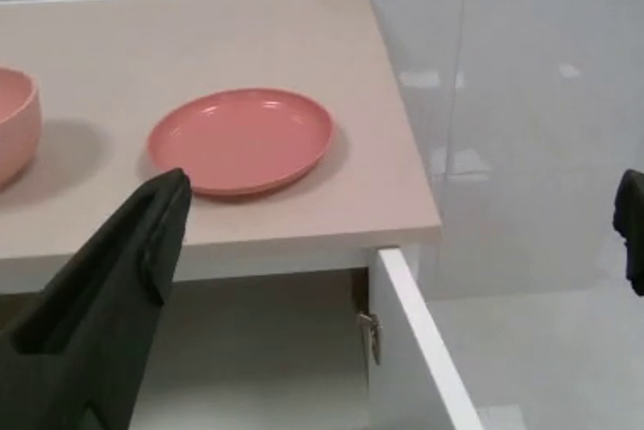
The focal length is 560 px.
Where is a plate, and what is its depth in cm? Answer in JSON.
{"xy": [243, 138], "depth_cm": 53.5}
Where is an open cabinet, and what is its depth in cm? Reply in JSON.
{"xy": [252, 388], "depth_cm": 72.2}
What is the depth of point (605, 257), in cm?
136.4
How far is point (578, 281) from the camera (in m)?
1.405
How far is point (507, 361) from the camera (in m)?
1.160
